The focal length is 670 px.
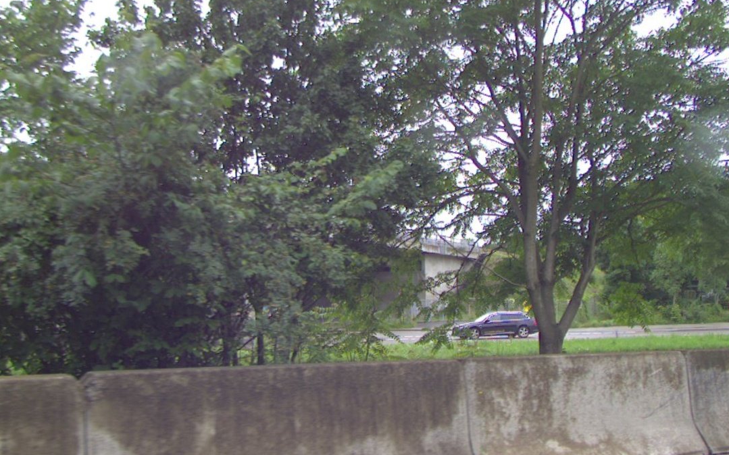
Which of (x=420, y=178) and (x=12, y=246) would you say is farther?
(x=420, y=178)

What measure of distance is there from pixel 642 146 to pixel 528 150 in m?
1.76

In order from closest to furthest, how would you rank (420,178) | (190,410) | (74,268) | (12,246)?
1. (190,410)
2. (74,268)
3. (12,246)
4. (420,178)

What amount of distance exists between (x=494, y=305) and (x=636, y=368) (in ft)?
25.5

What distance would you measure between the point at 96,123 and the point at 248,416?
2445 mm

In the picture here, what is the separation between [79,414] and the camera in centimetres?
352

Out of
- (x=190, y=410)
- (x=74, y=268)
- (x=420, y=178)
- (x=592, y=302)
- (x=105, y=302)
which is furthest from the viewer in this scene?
(x=592, y=302)

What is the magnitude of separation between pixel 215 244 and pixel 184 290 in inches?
30.4

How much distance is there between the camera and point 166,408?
3858 millimetres

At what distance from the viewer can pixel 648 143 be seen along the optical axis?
32.6ft

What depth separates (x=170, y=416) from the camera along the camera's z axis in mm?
3817

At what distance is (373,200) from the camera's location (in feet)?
24.8

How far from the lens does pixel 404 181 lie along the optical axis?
8122 millimetres

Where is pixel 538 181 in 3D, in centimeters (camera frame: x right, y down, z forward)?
(292, -72, 1195)

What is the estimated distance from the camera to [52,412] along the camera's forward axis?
347cm

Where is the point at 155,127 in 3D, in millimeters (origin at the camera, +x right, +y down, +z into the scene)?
(-1718, -791, 5384)

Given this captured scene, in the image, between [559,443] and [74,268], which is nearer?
[74,268]

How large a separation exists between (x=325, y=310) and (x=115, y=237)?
10.5m

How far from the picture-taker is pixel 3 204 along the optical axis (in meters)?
5.78

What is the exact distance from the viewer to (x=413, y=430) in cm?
498

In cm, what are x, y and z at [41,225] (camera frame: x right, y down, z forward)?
(-292, -3, 575)

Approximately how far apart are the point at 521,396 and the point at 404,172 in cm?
324

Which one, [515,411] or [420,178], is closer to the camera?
[515,411]
